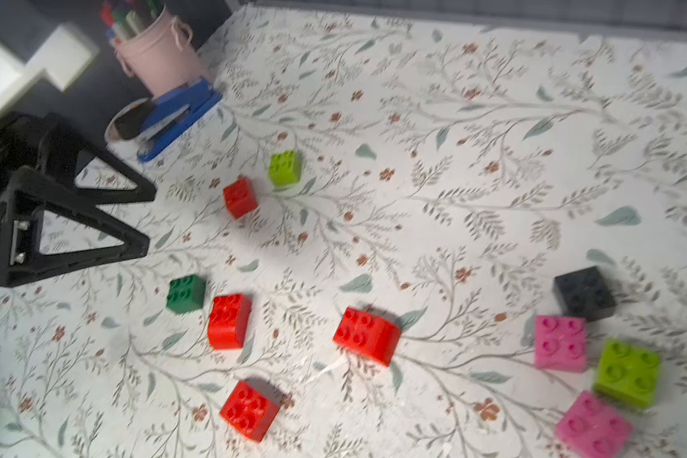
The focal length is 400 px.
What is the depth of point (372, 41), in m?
0.564
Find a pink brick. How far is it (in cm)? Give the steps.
Location: (592, 429)
Opposite edges: (576, 453), (611, 407)
Span in the image = sqrt((611 - 576)^2 + (453 - 407)^2) = 58 px
Actual span: about 3.5 cm
Depth = focal length * actual span / span in the image = 400 * 3.5 / 58 = 24.1 cm
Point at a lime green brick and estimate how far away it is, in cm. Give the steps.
Location: (628, 363)
Opposite edges: (621, 401), (636, 346)
Span in the image = sqrt((636 - 621)^2 + (401 - 346)^2) = 57 px
Actual span: about 3.5 cm
Depth = focal length * actual span / span in the image = 400 * 3.5 / 57 = 24.6 cm
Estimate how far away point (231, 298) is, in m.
0.390
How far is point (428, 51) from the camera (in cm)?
51.1
